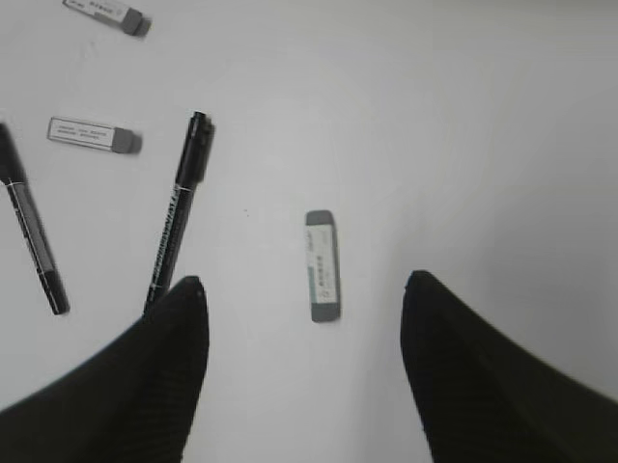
fingertips → the pen near x=178, y=208: 18.9 cm
